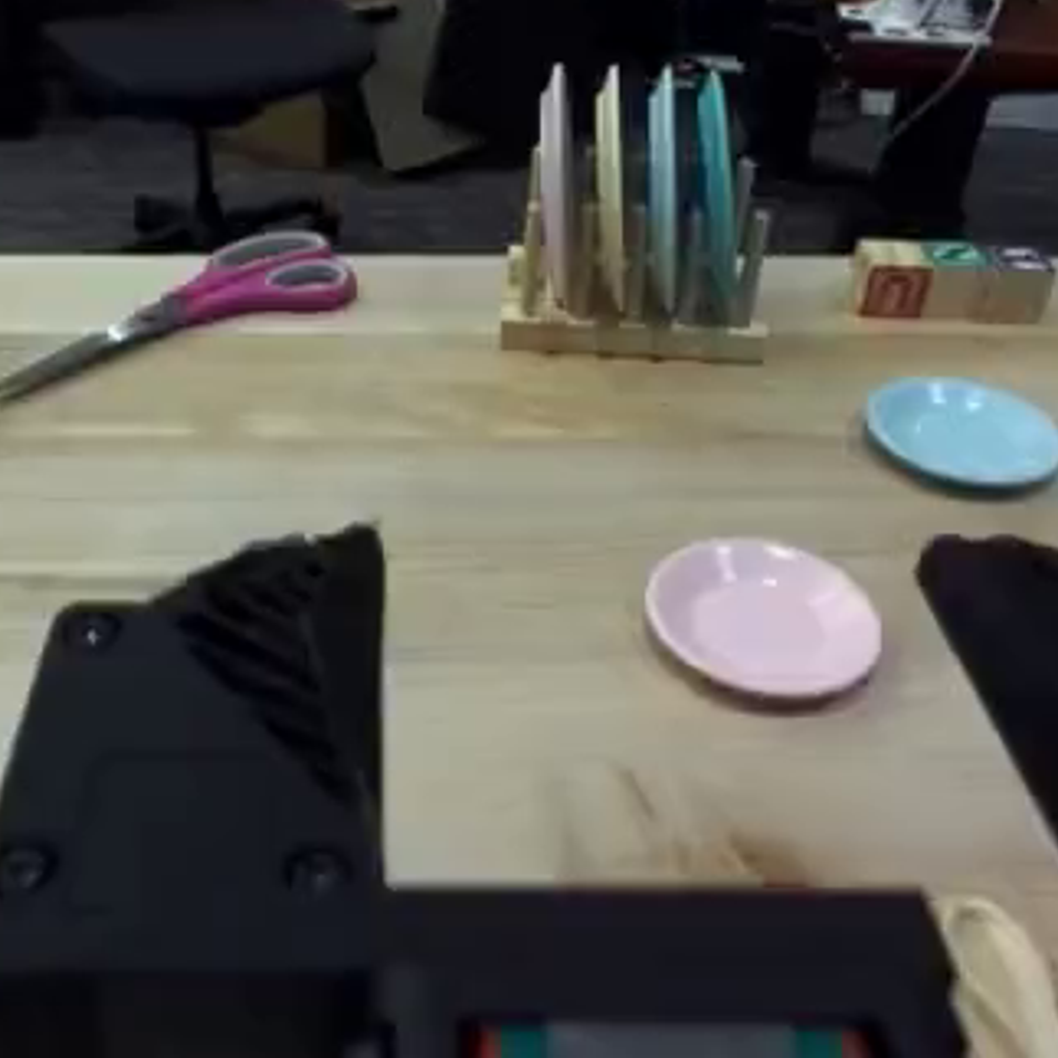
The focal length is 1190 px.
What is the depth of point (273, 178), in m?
2.92
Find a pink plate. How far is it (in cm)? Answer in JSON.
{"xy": [764, 617], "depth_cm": 42.1}
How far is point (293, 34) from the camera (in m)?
2.03
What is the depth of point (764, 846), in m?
0.35
